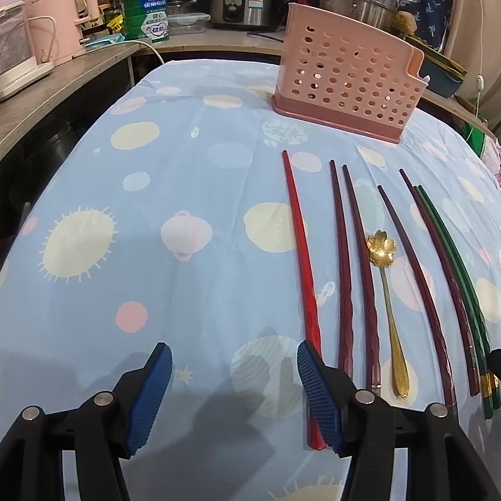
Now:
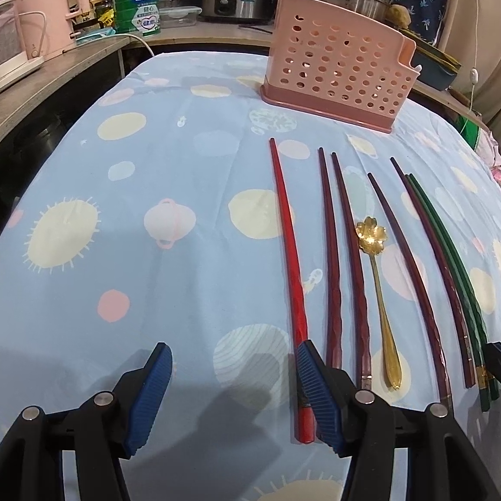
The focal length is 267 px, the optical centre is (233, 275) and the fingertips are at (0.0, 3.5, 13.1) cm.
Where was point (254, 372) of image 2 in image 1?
[269, 382]
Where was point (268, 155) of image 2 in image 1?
[281, 168]
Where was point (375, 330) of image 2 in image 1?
[384, 341]
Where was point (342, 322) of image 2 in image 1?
[353, 333]
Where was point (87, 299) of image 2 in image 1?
[103, 309]
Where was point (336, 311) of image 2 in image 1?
[347, 323]
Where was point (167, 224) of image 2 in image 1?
[184, 237]
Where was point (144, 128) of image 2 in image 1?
[157, 139]
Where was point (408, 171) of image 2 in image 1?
[417, 182]
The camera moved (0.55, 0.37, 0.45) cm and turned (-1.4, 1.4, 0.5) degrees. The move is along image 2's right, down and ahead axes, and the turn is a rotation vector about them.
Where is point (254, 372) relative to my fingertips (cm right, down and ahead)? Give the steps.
Match in image 1: (269, 382)
Lens distortion: small
With the camera's turn undone = (269, 382) rotated by (1.4, -1.4, -0.5) degrees = (263, 374)
Disparity in x = 263 - 254 = 9 px, too small to triangulate
Depth by eye ≈ 13.1 cm
Right of the camera ≈ 1.1 cm
Down from the camera ≈ 5.0 cm
Offset = (right, down, depth) - fingertips = (1.1, 5.0, 13.1) - (0.0, 3.5, 13.1) = (1.1, 1.5, 0.0) cm
Between the fingers? maybe
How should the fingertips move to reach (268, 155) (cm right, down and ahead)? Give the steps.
Match in image 1: (281, 168)
Lens distortion: small
With the camera's turn undone = (281, 168) rotated by (1.4, -1.4, -0.5) degrees = (274, 160)
Disparity in x = 274 - 268 = 6 px, too small to triangulate
Depth by eye ≈ 21.4 cm
Right of the camera ≈ 3.1 cm
Down from the camera ≈ -10.4 cm
Offset = (right, down, depth) - fingertips = (3.1, -10.4, 21.4) - (0.0, 3.5, 13.1) = (3.1, -13.9, 8.3) cm
Between the fingers? no
